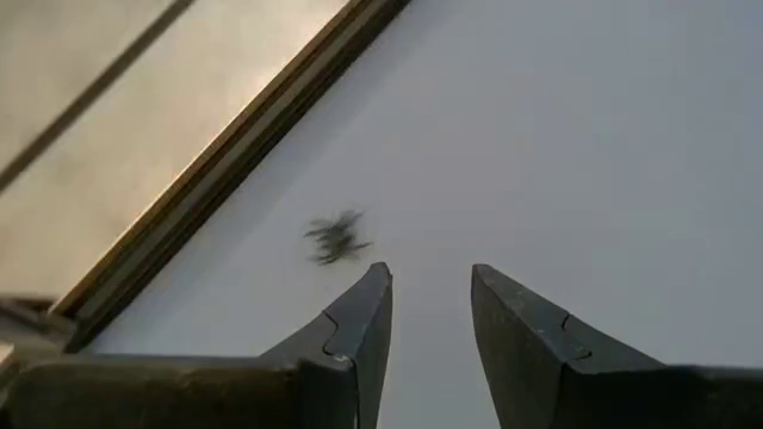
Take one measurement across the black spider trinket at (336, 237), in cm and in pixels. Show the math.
True size ≈ 2.3 cm
Opposite edges: (331, 219), (342, 258)
Size in the image = √((342 − 331)² + (258 − 219)²) = 41 px
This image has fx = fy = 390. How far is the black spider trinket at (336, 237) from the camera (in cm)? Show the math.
Depth = focal length × true size ÷ size in the image = 390 × 2.3 ÷ 41 = 21.9 cm
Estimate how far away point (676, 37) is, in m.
0.223
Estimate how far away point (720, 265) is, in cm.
18.7
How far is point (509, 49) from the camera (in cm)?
23.5
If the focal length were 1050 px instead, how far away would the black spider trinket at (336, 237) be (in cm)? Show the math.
Depth = focal length × true size ÷ size in the image = 1050 × 2.3 ÷ 41 = 58.9 cm
